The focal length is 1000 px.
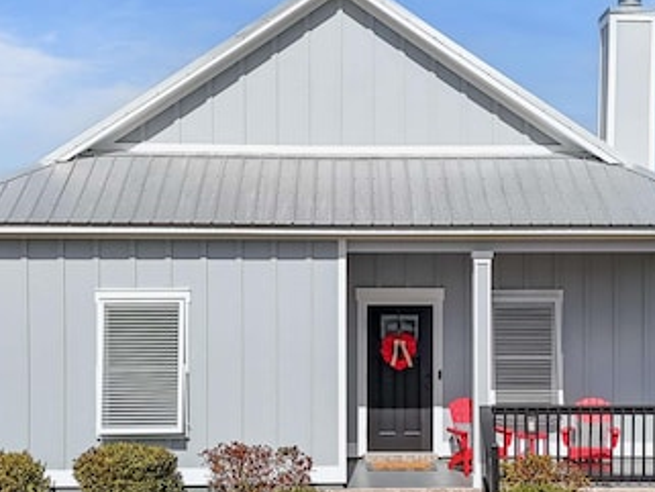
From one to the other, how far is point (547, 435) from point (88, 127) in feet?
23.8

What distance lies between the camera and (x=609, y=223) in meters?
12.0

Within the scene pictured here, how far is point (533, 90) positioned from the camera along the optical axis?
13.8 meters

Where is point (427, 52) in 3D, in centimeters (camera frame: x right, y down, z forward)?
(139, -267, 1393)

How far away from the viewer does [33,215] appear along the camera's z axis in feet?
39.5

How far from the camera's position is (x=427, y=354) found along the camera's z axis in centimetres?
1403

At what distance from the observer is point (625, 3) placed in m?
14.9

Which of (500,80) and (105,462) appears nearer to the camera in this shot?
(105,462)

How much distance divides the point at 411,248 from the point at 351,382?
260cm

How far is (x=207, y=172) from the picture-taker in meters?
13.2

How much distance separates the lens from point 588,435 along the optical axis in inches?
504

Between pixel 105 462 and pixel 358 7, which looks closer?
pixel 105 462

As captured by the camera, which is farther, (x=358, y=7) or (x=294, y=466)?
(x=358, y=7)

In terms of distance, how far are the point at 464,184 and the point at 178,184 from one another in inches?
146

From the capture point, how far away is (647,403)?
45.1 feet

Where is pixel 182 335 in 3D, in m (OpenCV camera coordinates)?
(-1.73, 1.08, 12.04)

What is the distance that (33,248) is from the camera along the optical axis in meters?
12.2

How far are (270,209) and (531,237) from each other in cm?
321

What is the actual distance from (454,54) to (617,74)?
110 inches

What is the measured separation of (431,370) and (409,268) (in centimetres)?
148

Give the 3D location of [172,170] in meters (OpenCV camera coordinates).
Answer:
(-2.03, -0.98, 13.32)
